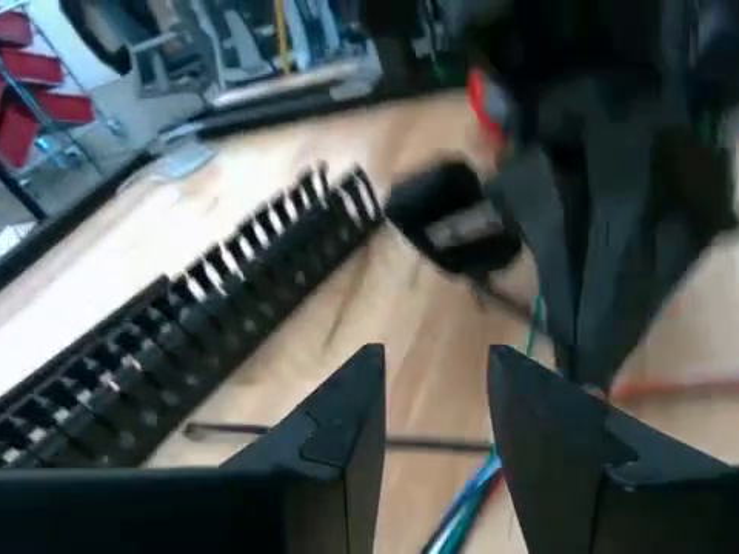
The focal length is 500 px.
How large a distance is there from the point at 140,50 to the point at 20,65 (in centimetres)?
76.4

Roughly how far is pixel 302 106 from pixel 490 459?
0.507m

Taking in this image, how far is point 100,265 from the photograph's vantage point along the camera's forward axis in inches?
19.35

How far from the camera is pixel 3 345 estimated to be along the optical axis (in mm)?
438

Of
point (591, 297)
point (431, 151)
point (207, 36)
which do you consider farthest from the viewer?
point (207, 36)

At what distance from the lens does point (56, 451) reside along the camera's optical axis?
0.781 feet

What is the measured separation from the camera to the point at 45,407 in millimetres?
265

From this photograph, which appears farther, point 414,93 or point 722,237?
point 414,93

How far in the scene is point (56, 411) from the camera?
0.269 metres

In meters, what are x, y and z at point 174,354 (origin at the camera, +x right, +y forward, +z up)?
(-0.105, 0.273, -0.042)

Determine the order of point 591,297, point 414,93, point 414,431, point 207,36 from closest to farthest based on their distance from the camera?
point 591,297, point 414,431, point 414,93, point 207,36

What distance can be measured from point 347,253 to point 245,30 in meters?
2.306

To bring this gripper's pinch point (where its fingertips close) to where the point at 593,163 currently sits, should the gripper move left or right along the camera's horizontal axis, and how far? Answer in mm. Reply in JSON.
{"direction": "right", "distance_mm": 61}

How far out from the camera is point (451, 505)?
0.196 metres

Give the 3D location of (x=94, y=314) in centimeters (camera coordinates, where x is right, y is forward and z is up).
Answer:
(-22.8, 42.3, -3.1)

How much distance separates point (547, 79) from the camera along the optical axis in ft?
0.582

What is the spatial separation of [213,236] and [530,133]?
1.102 feet

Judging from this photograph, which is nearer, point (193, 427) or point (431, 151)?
point (193, 427)

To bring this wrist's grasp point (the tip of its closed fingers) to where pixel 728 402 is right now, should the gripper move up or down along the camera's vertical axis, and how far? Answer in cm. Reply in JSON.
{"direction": "down", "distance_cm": 2.9}

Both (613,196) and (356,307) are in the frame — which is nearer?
(613,196)

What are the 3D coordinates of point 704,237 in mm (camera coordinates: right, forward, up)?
(113, 162, 13)

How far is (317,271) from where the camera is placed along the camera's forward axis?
0.333 meters

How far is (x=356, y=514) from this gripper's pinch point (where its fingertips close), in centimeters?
4.4

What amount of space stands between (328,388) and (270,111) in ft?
1.990

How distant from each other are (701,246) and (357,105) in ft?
1.499

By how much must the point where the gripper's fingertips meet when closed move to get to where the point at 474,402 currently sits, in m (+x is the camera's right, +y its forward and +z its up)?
(0.033, 0.117, -0.037)

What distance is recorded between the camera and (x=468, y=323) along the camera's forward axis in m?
0.263
